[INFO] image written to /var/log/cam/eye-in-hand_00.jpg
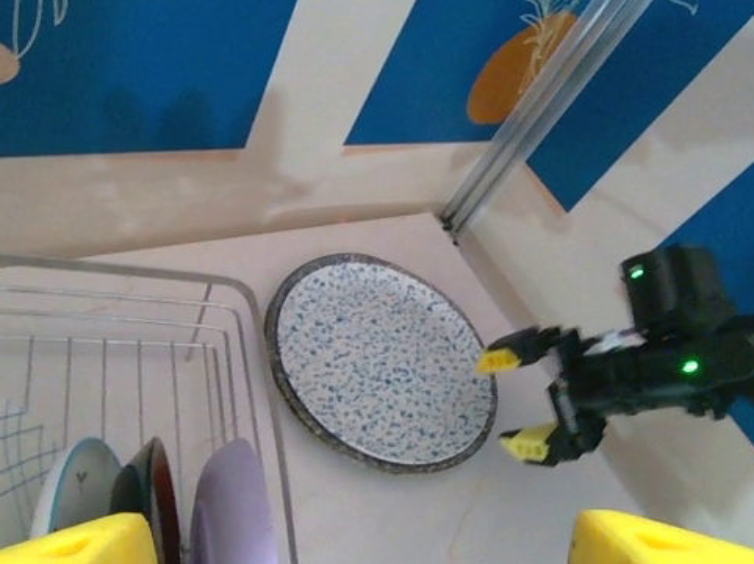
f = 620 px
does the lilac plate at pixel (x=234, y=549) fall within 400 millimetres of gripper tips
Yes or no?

yes

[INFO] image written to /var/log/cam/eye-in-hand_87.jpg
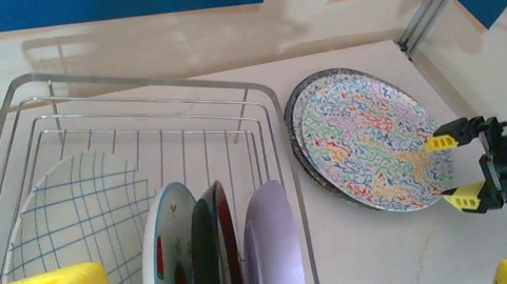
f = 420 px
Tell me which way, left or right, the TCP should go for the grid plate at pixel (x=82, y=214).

left

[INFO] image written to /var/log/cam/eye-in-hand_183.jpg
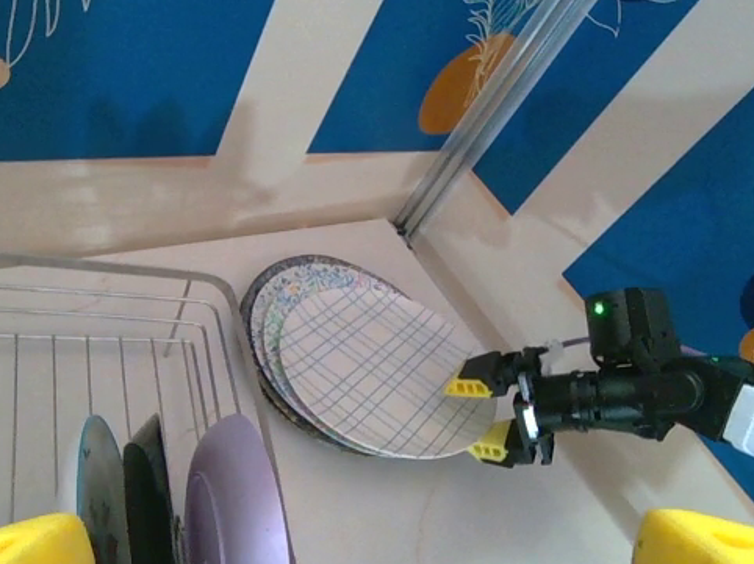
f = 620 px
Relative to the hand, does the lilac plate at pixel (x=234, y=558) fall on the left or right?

left

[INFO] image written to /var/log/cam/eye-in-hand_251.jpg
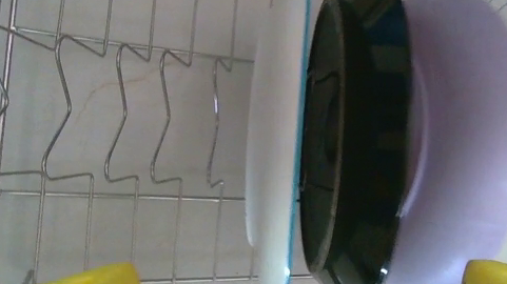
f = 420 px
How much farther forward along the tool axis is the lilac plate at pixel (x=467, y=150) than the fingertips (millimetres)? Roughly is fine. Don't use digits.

ninety-eight millimetres

